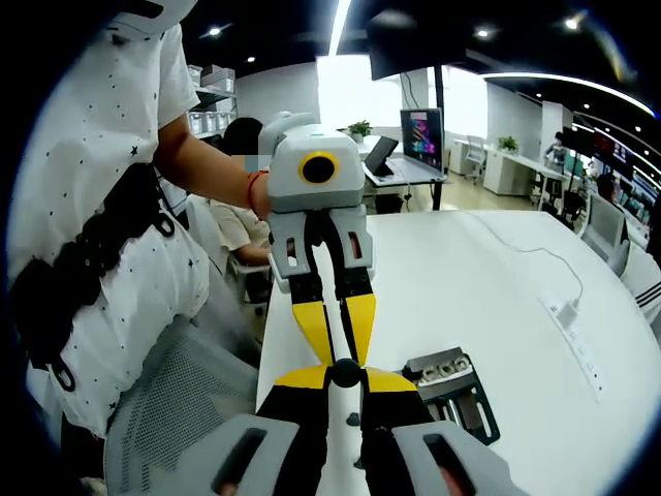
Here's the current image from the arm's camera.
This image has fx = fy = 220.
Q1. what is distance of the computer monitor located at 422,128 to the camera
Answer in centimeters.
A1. 66.5

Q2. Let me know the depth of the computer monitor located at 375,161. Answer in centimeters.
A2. 75.1

